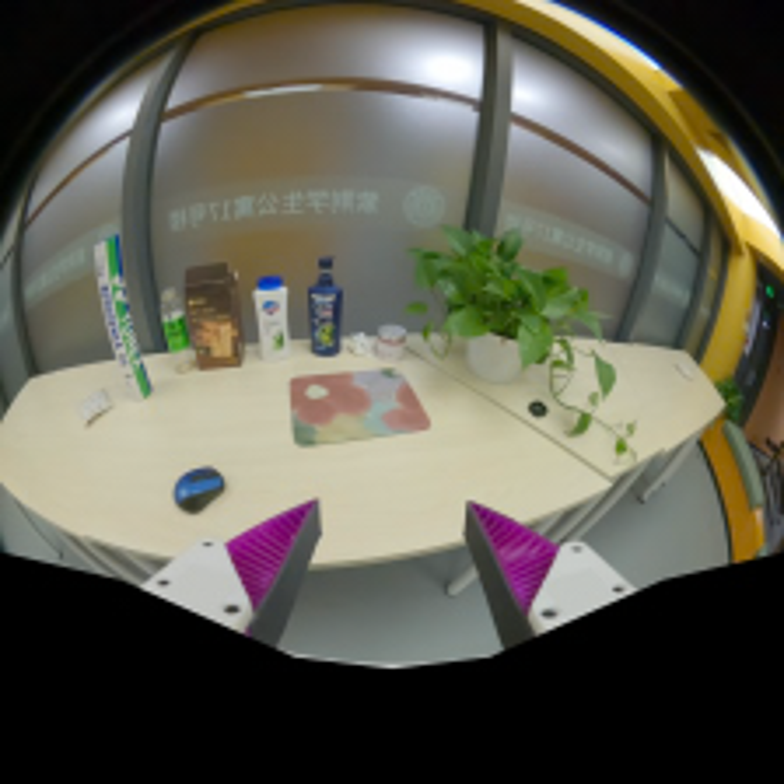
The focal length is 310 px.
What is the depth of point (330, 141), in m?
0.570
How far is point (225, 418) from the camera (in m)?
0.533
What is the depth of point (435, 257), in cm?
69.5
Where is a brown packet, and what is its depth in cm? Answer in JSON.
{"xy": [211, 316], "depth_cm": 57.9}
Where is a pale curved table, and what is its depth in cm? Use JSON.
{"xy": [369, 491], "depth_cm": 44.9}
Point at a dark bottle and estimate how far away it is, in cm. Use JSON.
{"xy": [327, 309], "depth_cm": 66.6}
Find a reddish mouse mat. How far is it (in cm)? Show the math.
Pixel: (358, 407)
Opposite edges: (291, 412), (416, 401)
Size in the image = √((416 - 291)² + (412 - 401)²) = 125 px
Physical size ≈ 25.4 cm
Distance = focal length · physical size / size in the image = 310 · 25.4 / 125 = 63.0 cm
